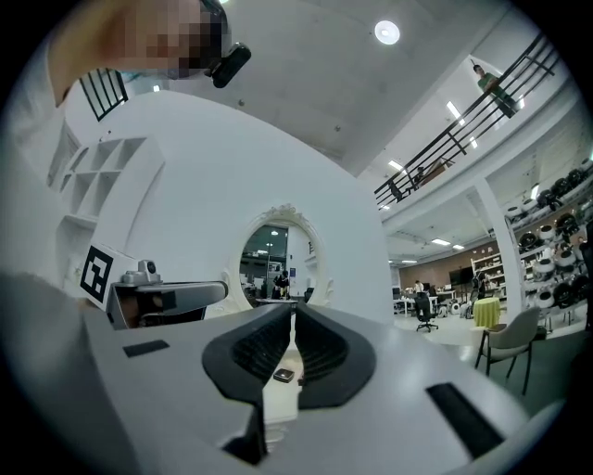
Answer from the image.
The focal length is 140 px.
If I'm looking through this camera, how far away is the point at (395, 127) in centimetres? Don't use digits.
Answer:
two hundred seventy-two centimetres
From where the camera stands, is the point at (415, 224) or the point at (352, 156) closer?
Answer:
the point at (415, 224)
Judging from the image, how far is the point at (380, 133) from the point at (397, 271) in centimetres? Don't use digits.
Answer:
five hundred twenty-eight centimetres
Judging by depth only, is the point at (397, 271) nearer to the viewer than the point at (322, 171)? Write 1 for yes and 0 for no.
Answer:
0
